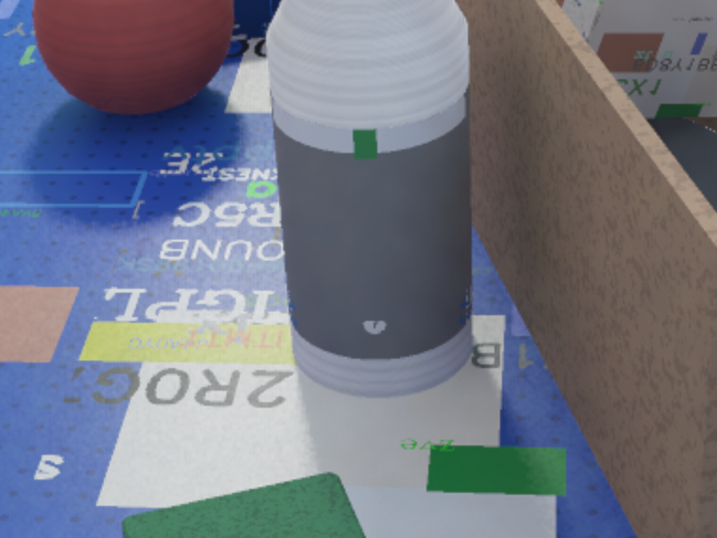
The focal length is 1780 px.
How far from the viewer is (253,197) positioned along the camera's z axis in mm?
667

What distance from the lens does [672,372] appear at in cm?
44.9

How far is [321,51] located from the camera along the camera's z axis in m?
0.501

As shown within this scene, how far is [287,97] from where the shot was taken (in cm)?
51.5

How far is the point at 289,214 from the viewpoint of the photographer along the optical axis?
0.541 metres

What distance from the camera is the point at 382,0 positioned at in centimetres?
49.7

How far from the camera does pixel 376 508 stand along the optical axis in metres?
0.517

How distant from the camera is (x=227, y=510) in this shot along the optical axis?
457mm

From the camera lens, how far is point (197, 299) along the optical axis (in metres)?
0.612
